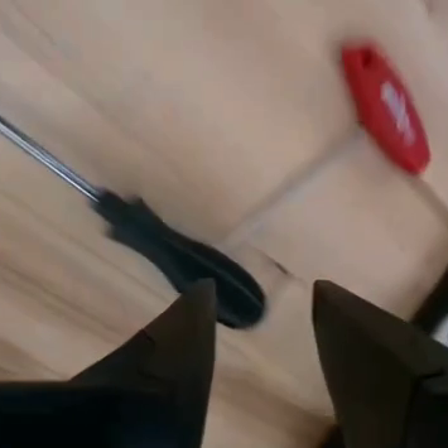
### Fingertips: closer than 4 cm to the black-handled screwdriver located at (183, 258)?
no

